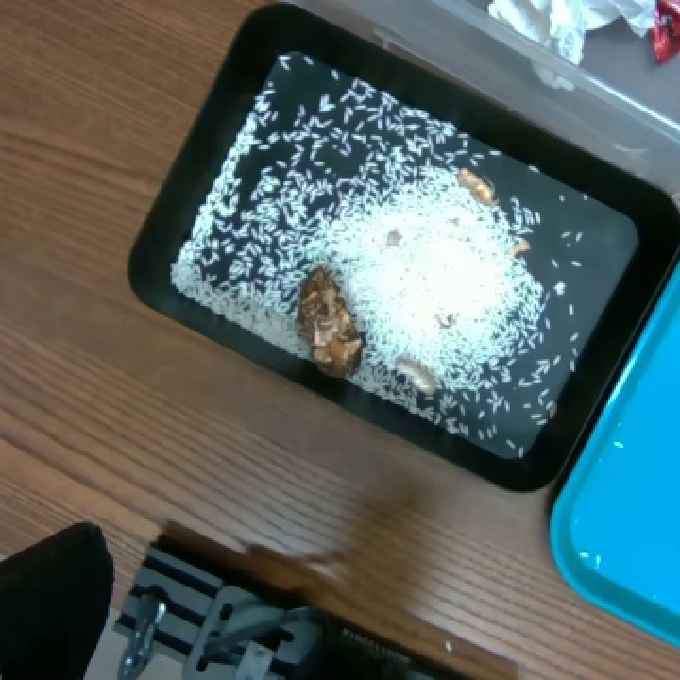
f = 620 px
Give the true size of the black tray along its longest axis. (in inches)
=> About 11.2 inches
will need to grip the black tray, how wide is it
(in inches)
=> About 7.7 inches
